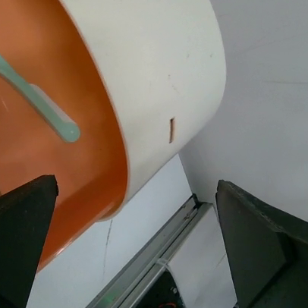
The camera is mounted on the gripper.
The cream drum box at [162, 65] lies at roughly 21.3 cm from the camera.
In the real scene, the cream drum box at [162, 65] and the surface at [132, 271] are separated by 41.4 cm, point to point.
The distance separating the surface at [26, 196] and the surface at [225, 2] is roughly 47.7 cm.
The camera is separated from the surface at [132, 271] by 52.4 cm.
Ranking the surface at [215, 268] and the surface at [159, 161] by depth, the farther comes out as the surface at [215, 268].
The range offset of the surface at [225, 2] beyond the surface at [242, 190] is 35.4 cm.
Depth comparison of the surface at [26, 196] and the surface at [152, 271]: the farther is the surface at [152, 271].
